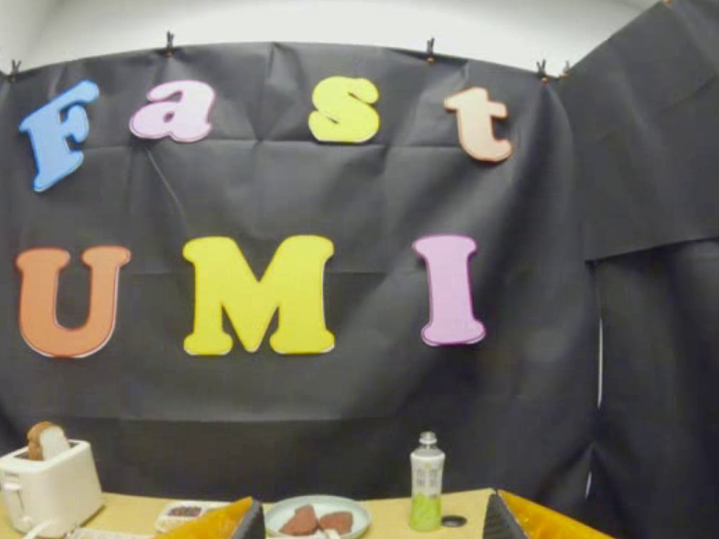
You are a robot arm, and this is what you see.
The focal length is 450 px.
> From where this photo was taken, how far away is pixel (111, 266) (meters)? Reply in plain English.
Looking through the camera, pixel (111, 266) is about 0.900 meters away.
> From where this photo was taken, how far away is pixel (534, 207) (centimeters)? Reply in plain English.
The estimated depth of pixel (534, 207) from the camera is 109.8 centimeters.
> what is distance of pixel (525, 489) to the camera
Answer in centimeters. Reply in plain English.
The camera is separated from pixel (525, 489) by 91.9 centimeters.
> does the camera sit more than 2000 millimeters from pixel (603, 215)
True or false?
false
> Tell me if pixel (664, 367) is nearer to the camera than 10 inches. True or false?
false
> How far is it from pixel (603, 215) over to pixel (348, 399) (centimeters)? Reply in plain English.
Pixel (603, 215) and pixel (348, 399) sit about 81.5 centimeters from each other.
